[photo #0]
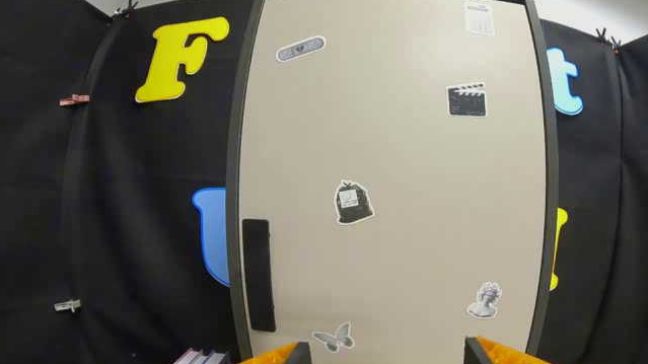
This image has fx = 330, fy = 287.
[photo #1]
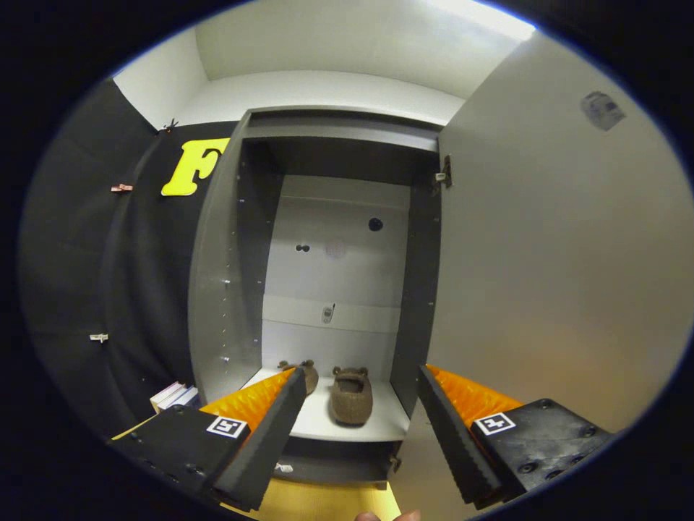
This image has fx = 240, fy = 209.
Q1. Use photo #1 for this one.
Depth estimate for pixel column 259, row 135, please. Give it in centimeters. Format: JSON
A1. {"answer_cm": 34.2}

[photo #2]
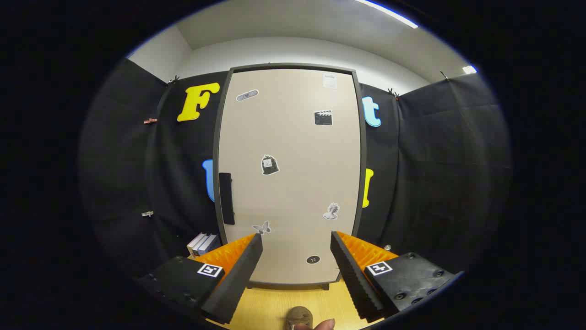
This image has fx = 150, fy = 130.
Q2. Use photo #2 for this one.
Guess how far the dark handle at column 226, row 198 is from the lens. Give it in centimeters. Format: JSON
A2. {"answer_cm": 35.8}

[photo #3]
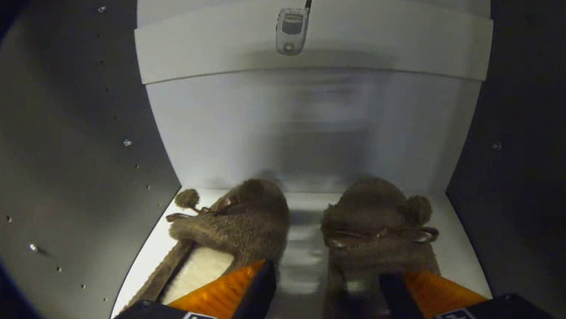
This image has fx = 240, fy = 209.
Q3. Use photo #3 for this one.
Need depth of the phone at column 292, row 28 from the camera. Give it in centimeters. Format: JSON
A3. {"answer_cm": 17.1}

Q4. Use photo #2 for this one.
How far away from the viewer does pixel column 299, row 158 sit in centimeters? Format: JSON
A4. {"answer_cm": 35.6}

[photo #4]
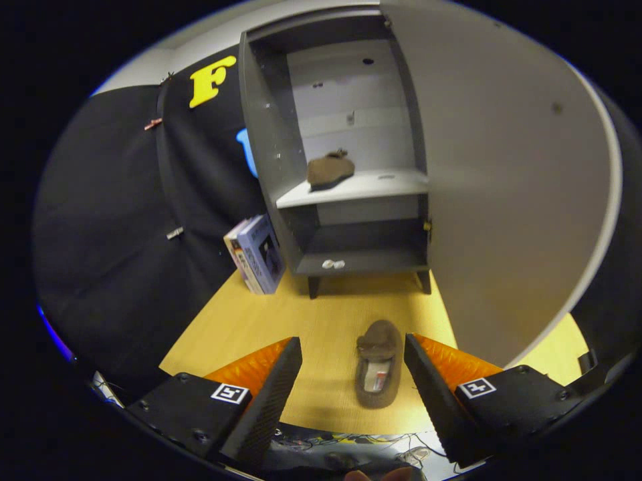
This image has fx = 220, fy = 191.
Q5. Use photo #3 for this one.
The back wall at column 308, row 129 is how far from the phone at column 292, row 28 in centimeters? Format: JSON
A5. {"answer_cm": 10.6}

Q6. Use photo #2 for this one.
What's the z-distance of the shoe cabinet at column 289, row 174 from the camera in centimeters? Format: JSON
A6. {"answer_cm": 35.9}

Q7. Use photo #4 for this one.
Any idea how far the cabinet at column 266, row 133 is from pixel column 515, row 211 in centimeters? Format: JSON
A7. {"answer_cm": 47.6}

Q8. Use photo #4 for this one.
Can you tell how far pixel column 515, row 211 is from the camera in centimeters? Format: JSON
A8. {"answer_cm": 12.6}

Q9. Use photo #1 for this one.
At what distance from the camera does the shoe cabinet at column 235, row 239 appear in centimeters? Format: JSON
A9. {"answer_cm": 38.6}

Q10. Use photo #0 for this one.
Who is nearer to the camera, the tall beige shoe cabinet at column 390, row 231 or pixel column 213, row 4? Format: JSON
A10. {"answer": "tall beige shoe cabinet at column 390, row 231"}

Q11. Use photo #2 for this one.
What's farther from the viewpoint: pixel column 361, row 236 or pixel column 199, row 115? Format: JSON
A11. {"answer": "pixel column 361, row 236"}

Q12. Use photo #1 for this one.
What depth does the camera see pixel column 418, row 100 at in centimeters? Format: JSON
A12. {"answer_cm": 83.3}

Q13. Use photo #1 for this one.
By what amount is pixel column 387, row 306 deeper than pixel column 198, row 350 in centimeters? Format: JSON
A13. {"answer_cm": 30.2}

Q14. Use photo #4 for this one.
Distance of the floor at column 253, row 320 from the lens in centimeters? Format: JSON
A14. {"answer_cm": 57.3}

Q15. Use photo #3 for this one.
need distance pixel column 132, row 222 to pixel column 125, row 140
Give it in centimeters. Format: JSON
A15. {"answer_cm": 9.5}

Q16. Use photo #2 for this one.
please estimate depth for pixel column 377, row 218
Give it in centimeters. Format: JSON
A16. {"answer_cm": 98.0}

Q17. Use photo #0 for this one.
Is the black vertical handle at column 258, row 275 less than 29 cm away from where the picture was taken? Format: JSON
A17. {"answer": false}

